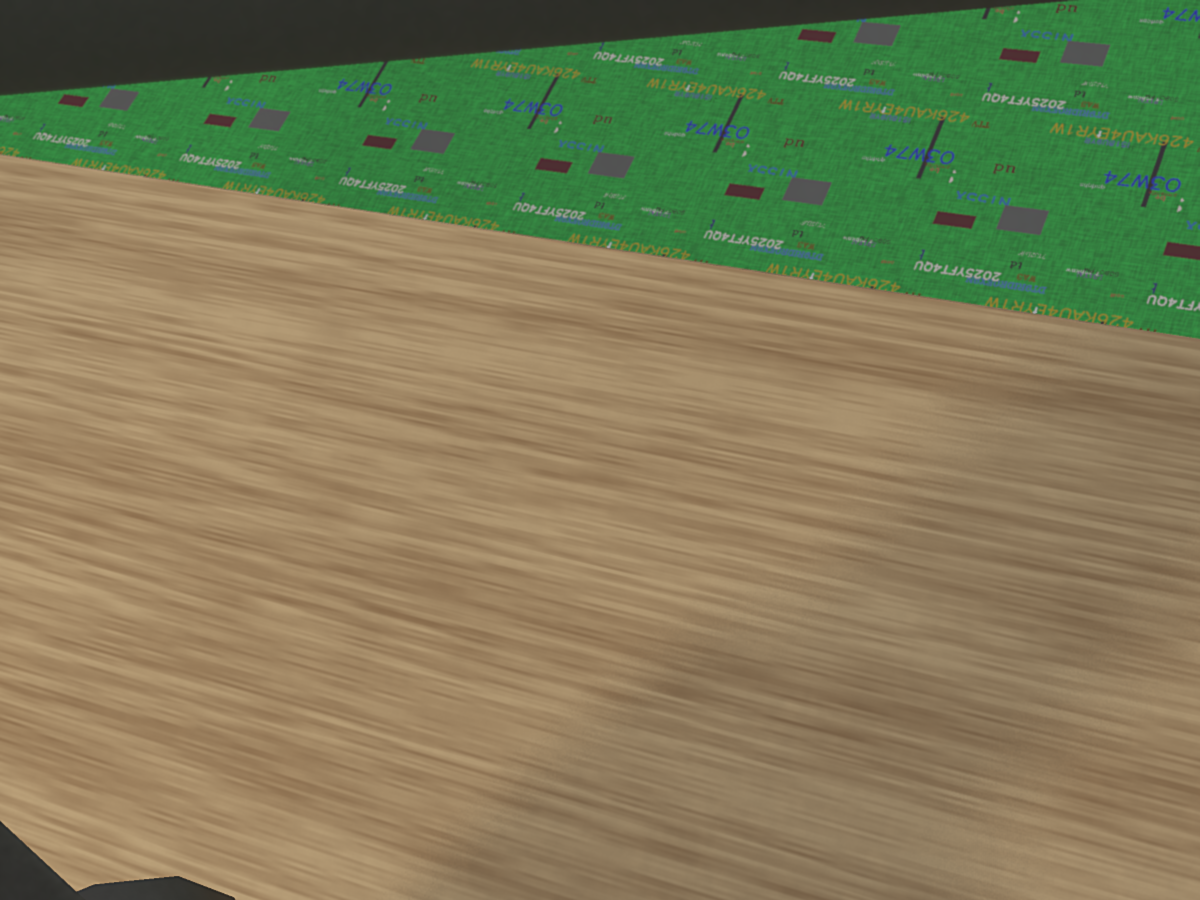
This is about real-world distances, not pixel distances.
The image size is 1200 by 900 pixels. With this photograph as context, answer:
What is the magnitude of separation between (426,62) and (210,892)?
1.64 metres

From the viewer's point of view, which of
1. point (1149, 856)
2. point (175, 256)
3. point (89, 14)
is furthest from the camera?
point (175, 256)

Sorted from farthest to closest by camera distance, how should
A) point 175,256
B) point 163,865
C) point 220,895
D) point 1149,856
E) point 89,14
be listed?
point 175,256 → point 163,865 → point 1149,856 → point 220,895 → point 89,14

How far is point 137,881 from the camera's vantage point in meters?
0.45

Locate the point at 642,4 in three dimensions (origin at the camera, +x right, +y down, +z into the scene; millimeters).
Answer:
(4, -43, 190)

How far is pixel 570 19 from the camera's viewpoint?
0.19m

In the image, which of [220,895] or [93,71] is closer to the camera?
[93,71]

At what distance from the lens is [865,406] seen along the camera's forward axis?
62.2 centimetres

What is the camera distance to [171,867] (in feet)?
1.95

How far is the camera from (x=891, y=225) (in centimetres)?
172.6

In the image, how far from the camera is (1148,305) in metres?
1.60

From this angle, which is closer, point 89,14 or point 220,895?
point 89,14

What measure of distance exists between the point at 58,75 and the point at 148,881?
0.31 meters

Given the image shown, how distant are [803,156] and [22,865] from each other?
153.5 cm

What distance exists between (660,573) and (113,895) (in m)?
0.22

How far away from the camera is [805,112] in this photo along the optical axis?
183.2cm

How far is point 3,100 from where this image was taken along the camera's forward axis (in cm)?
217.3

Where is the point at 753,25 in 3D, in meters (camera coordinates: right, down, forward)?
(0.016, -0.045, 0.206)

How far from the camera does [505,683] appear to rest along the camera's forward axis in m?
0.60

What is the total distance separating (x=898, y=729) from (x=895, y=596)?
44mm

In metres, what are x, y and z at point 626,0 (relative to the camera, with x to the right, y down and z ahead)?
(0.003, -0.043, 0.188)

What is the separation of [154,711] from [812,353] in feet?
0.80
